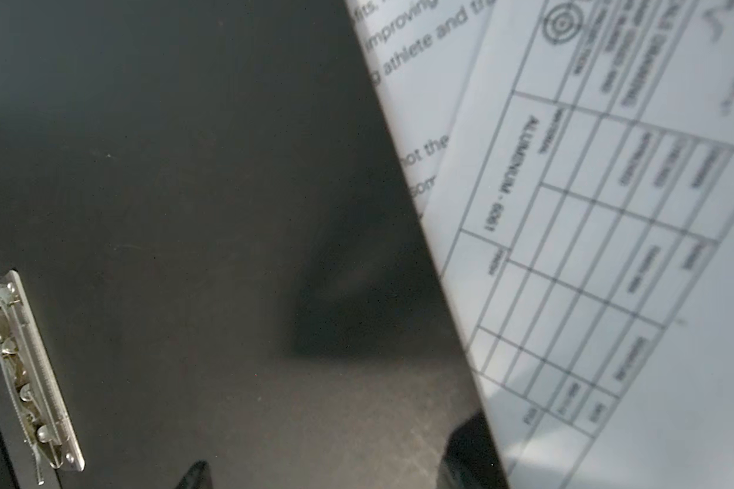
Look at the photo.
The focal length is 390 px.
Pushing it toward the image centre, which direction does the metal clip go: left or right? Right.
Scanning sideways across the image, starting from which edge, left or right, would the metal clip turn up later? Right.
